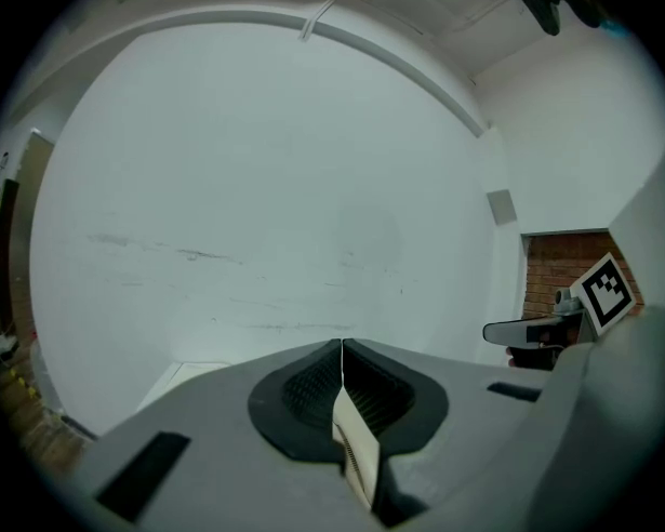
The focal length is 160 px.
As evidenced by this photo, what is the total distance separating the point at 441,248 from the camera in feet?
1.883

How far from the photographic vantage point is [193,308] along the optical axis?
32.7 centimetres

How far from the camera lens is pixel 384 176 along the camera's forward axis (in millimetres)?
482

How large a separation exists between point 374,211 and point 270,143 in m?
0.359

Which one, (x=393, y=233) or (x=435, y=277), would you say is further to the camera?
(x=435, y=277)

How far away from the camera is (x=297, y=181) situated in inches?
15.67

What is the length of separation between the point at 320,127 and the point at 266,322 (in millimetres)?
585

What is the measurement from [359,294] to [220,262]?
375 millimetres

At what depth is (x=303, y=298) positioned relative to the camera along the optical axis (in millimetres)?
413

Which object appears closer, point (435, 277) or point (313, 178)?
point (313, 178)

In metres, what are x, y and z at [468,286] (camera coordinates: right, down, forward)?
(0.657, 0.102, 0.647)

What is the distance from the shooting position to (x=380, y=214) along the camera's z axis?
47.8 centimetres

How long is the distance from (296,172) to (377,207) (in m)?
0.259

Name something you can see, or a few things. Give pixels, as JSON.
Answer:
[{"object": "telephone", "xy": [357, 451]}]

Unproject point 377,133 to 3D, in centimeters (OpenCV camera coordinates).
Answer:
(16.0, -47.5, 47.2)

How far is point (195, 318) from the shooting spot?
12.94 inches

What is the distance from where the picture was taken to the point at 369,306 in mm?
474
